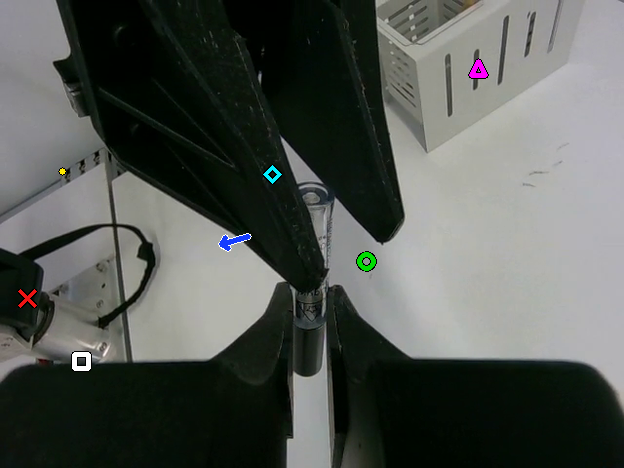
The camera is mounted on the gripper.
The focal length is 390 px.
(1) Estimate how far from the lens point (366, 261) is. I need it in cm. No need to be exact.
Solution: 40 centimeters
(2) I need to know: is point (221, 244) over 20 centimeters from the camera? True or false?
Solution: True
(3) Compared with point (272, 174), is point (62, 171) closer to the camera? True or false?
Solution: False
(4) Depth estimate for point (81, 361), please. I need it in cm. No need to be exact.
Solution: 43 centimeters
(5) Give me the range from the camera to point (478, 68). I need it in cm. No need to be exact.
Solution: 37 centimeters
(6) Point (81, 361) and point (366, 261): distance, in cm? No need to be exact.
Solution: 34 centimeters
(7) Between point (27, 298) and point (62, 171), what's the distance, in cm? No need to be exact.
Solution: 40 centimeters
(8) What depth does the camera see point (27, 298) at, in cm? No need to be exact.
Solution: 36 centimeters
